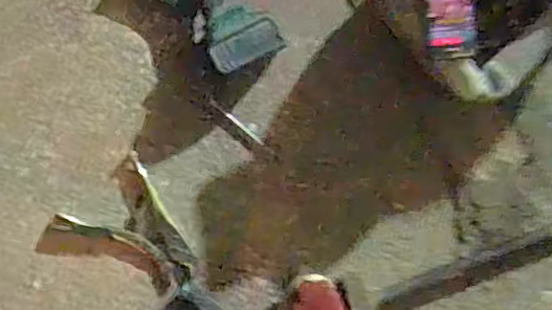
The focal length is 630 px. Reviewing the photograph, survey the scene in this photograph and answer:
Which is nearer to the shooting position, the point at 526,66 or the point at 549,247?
the point at 526,66

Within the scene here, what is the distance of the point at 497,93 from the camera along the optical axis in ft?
2.837

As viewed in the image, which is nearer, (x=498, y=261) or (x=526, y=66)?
(x=526, y=66)

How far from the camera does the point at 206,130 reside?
977mm

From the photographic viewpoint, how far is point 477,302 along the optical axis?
41.09 inches

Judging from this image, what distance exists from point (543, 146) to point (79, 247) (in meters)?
0.749

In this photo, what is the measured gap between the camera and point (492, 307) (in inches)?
41.22

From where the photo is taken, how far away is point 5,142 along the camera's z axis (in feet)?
3.160

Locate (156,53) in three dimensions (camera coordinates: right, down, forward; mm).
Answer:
(-175, -149, 953)

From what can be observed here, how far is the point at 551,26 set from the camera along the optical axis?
873mm

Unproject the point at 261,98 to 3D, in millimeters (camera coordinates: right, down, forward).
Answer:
(-22, -86, 979)

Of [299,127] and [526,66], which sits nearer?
[526,66]

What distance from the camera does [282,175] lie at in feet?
3.291

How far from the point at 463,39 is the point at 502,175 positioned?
29.8 cm

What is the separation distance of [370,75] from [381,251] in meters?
0.284

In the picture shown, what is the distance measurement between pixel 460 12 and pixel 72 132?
583 millimetres

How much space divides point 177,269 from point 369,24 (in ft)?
1.575

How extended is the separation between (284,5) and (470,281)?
0.543 meters

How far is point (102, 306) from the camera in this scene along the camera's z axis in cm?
100.2

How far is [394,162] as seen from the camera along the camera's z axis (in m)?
1.005

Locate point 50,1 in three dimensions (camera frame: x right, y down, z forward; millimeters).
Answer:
(-325, -223, 950)
